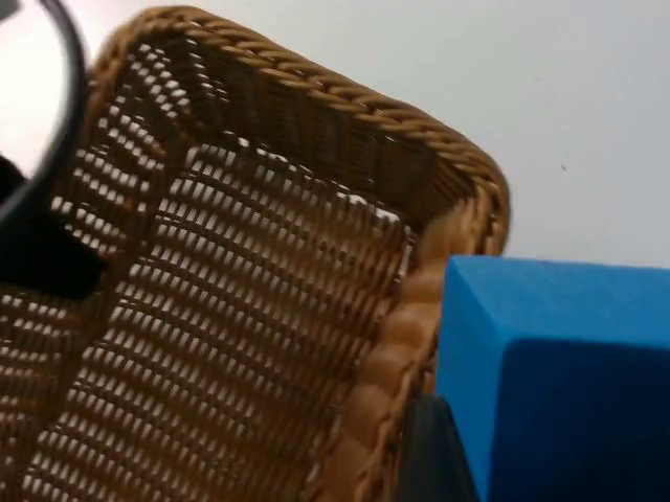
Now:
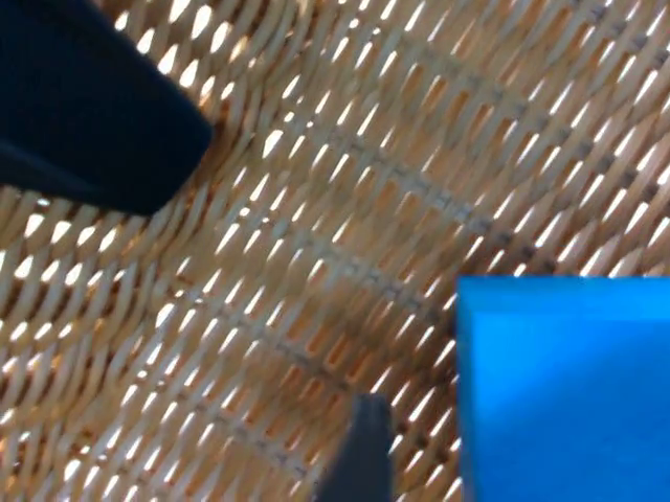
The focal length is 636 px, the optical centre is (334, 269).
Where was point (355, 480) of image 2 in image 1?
on the gripper
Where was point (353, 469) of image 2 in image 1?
on the gripper
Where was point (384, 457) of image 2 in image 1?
on the gripper
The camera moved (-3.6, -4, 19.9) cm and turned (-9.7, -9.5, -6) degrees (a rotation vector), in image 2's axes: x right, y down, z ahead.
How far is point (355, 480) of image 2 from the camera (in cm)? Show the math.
In image 1: it moves with the camera, so can't triangulate
Estimated depth ~ 8.5 cm
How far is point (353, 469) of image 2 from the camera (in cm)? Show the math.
In image 1: it moves with the camera, so can't triangulate
Estimated depth ~ 8.8 cm
